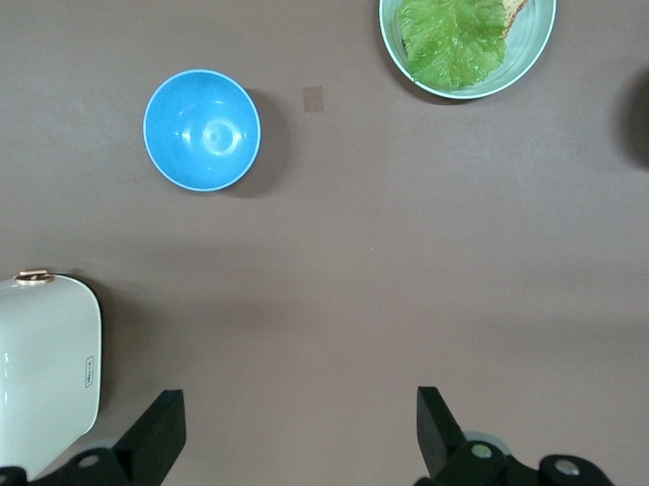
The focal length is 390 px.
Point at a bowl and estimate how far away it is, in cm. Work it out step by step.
Location: (201, 118)
Opposite edges: (201, 69), (201, 190)
Size in the image = 190 - 69 = 121 px
Real size ≈ 13.5 cm
Distance = focal length × real size / size in the image = 390 × 13.5 / 121 = 43.5 cm
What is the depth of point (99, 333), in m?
0.522
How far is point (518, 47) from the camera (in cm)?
45.5
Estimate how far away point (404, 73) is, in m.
0.451
